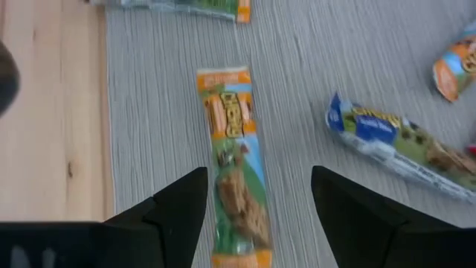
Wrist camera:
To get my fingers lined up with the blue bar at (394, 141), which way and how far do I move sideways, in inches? 3.4 inches right.
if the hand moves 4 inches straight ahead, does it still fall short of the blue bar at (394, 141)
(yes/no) No.
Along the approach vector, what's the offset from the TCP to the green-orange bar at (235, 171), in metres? 0.041 metres.
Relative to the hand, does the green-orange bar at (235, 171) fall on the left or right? Left.
